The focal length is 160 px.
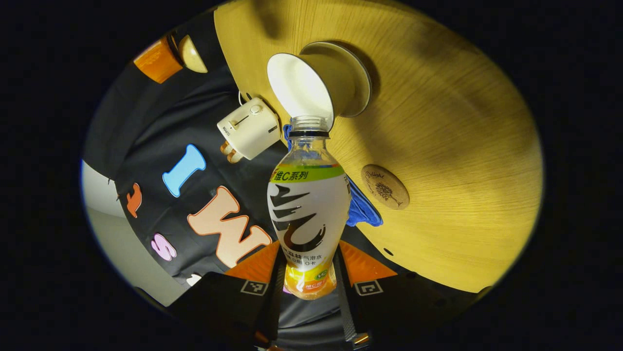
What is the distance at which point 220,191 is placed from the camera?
0.628 metres

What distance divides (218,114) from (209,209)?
0.521 meters

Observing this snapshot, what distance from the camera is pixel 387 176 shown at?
183mm

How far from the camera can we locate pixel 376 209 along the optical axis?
0.990 feet

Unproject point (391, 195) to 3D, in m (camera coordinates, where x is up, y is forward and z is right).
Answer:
(-0.029, 0.207, 0.118)

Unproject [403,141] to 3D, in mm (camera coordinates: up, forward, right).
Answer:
(37, 121, 84)

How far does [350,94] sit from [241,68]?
0.455 metres

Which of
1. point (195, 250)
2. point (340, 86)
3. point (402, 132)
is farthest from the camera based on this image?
point (195, 250)

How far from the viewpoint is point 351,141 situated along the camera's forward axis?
19.9cm

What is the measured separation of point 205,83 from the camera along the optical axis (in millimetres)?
476

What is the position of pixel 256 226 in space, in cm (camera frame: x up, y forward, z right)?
(-25.6, 66.0, -25.6)

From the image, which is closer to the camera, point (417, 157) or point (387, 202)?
point (417, 157)

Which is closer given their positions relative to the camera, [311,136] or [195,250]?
[311,136]

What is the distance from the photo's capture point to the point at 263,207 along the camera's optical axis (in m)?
0.677

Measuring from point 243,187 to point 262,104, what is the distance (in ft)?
1.401

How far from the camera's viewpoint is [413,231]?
0.219m

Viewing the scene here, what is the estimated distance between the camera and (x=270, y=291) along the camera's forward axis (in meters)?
0.060

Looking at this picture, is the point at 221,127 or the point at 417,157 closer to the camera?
the point at 417,157

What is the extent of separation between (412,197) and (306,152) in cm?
15.7

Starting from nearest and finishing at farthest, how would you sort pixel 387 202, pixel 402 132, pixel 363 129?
pixel 402 132
pixel 363 129
pixel 387 202

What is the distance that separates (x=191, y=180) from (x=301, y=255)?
2.489 feet

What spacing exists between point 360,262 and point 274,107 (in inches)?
17.17

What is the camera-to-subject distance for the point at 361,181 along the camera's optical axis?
0.873ft
